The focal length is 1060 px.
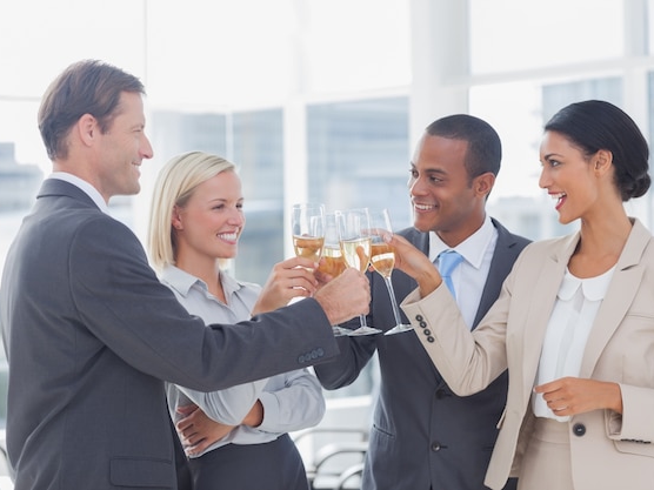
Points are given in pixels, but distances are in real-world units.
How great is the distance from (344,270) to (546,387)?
0.53 meters

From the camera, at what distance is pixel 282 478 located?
2.70 meters

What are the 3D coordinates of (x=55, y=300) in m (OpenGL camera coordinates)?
(-0.56, -0.12, -2.19)

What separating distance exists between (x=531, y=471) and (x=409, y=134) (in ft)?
13.9

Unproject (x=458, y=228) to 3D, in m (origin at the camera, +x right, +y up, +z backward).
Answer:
(0.37, 0.05, -2.98)

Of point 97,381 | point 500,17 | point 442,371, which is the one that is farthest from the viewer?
point 500,17

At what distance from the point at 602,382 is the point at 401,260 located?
567 mm

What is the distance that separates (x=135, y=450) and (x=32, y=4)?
5.14 meters

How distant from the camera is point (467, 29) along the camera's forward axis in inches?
253

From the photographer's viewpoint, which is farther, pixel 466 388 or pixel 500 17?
pixel 500 17

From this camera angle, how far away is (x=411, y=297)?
2650 mm

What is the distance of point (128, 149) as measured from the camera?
95.7 inches

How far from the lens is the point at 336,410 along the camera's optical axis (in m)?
6.92

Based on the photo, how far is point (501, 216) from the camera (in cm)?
624

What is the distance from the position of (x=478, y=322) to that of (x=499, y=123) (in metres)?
3.55

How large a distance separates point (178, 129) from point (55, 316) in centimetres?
507

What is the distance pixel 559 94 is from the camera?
600 centimetres

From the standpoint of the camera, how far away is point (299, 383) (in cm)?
285

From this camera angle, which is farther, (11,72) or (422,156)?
(11,72)

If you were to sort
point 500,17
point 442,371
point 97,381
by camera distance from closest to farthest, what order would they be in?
point 97,381
point 442,371
point 500,17

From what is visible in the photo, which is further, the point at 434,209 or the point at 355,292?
the point at 434,209

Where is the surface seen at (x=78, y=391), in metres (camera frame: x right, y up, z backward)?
(-0.52, -0.31, -2.21)

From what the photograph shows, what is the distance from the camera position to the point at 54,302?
219 centimetres
